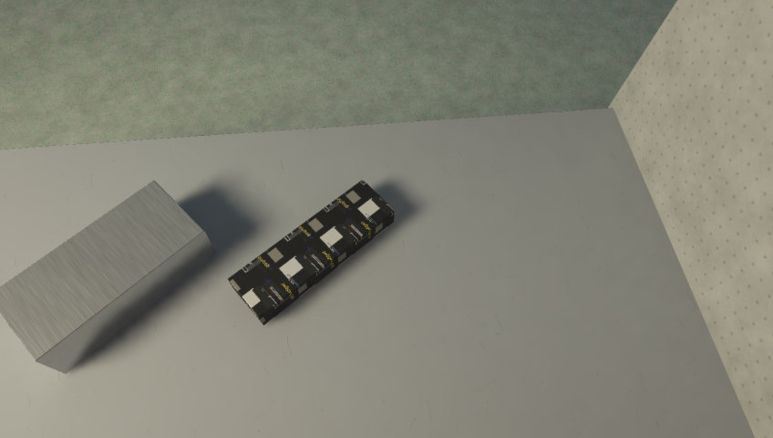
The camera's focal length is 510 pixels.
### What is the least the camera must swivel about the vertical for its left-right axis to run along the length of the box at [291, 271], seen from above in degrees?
43

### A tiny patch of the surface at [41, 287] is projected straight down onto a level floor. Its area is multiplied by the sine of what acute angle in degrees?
90

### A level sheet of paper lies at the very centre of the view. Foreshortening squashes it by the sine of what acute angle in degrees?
61

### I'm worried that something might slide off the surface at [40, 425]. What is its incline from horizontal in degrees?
0

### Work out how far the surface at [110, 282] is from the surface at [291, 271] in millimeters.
223

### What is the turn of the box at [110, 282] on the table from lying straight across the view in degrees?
47

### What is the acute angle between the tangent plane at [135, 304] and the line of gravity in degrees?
0

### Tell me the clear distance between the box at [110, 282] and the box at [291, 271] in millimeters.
60

